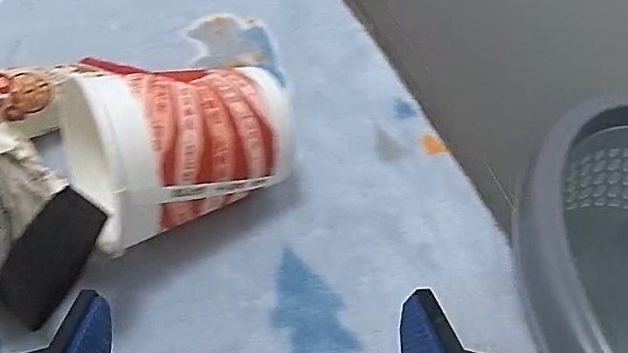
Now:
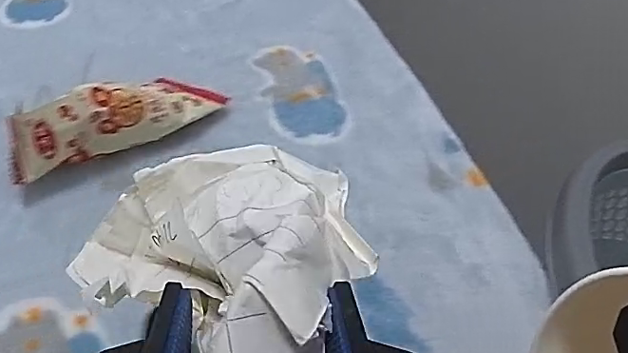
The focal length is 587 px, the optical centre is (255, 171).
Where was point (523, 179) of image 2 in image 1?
[523, 142]
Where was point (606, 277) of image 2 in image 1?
moved
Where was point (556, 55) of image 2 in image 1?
[549, 10]
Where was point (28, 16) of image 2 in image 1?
out of view
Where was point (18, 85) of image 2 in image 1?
out of view
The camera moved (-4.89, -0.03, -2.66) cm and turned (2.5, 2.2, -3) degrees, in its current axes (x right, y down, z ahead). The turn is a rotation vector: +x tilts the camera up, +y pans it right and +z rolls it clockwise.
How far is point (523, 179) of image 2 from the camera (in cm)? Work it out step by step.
In image 1: (523, 142)
Lens distortion: too large to triangulate
Depth by eye ≈ 79.9 cm
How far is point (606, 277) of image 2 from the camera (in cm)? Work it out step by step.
In image 1: it moved, so can't triangulate
Depth by eye ≈ 14.5 cm
